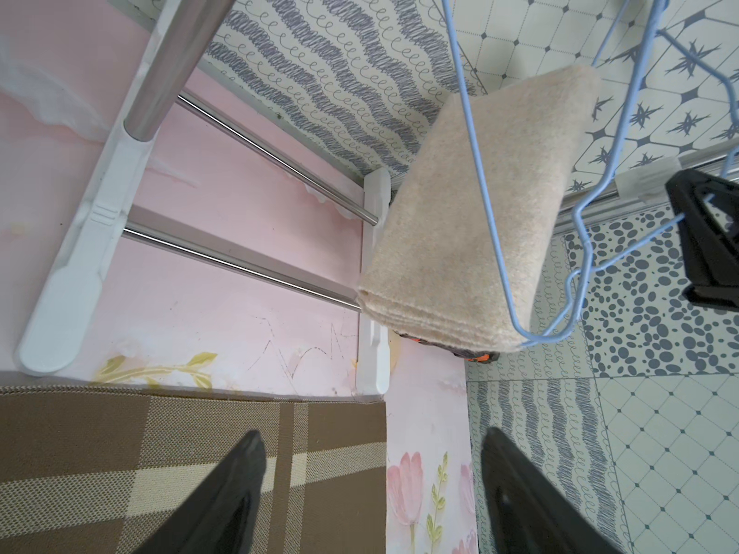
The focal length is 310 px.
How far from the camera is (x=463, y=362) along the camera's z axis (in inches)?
30.34

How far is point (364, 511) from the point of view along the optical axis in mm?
440

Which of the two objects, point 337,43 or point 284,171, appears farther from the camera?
point 284,171

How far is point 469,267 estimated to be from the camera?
0.935 ft

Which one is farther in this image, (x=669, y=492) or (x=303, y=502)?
(x=669, y=492)

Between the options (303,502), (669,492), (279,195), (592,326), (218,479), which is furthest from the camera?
(592,326)

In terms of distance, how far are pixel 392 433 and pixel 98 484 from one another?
38.9cm

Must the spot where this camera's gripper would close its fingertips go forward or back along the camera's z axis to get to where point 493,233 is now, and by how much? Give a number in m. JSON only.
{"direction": "forward", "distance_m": 0.163}

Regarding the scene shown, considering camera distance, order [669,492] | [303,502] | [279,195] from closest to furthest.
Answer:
1. [303,502]
2. [279,195]
3. [669,492]

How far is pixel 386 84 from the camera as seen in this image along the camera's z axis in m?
0.447

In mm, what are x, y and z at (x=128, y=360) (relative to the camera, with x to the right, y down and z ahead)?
(-220, 71, 288)

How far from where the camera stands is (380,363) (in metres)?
0.481

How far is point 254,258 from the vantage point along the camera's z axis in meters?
0.403

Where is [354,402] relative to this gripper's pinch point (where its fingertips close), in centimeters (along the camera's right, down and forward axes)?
(-2.3, 12.7, 37.3)

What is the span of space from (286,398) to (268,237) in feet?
0.658

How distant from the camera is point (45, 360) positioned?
219 mm

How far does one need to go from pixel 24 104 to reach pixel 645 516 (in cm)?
99.0

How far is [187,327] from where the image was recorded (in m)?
0.331

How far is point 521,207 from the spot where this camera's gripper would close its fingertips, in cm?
25.4

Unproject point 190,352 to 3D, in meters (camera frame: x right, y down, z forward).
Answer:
(-0.187, 0.073, 0.328)

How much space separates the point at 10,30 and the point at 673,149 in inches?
35.58

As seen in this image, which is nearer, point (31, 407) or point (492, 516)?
point (492, 516)

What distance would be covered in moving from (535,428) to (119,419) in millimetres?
755

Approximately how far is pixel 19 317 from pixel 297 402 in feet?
0.873

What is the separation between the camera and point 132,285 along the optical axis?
11.88 inches

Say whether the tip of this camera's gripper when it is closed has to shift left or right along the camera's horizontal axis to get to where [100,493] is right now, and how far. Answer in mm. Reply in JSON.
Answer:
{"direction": "left", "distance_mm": 214}

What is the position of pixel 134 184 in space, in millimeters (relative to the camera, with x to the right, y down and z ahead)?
(-219, -81, 291)
